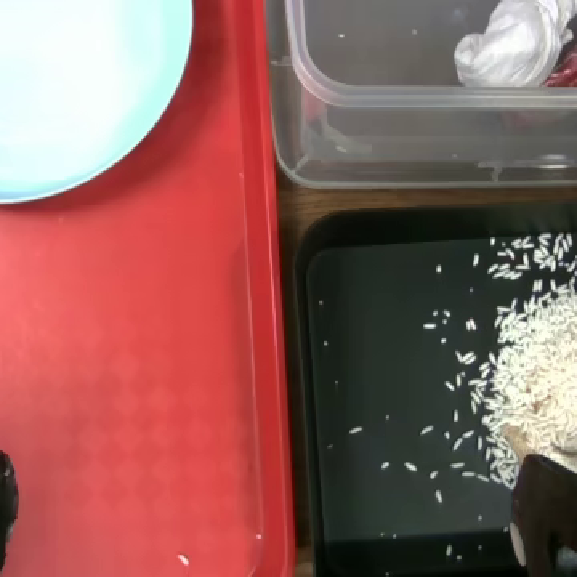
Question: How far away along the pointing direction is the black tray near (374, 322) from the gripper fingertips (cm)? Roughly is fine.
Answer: That'd be 16cm.

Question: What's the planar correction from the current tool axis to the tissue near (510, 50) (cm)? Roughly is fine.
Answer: It's 11cm to the right and 7cm up.

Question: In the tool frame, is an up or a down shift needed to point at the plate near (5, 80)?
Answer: You'd move up.

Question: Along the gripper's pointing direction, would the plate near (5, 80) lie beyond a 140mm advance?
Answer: yes

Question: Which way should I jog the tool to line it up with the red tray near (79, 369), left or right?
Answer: Pretty sure it's left.

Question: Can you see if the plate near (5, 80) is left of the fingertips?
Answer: yes

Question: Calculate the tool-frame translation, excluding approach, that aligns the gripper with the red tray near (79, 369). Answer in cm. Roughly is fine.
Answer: It's 9cm to the left and 7cm down.

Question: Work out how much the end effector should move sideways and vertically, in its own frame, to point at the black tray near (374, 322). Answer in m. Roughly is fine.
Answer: Go 0.05m to the right and 0.05m down.

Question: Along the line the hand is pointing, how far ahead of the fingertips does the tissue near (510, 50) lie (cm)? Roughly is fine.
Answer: That'd be 19cm.

